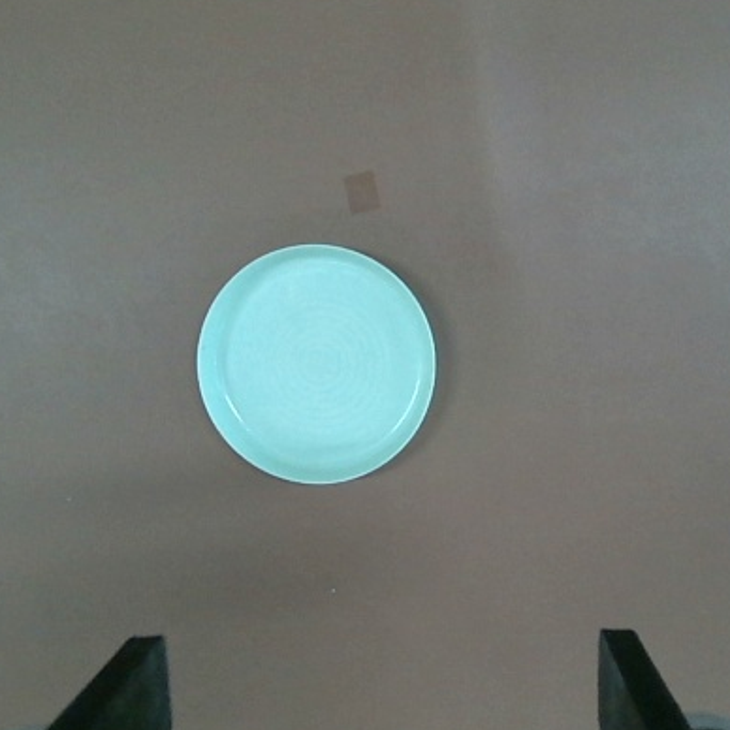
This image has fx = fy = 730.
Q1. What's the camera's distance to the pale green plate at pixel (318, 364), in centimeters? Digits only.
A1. 57.3

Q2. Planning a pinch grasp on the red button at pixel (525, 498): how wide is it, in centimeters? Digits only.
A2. Not visible

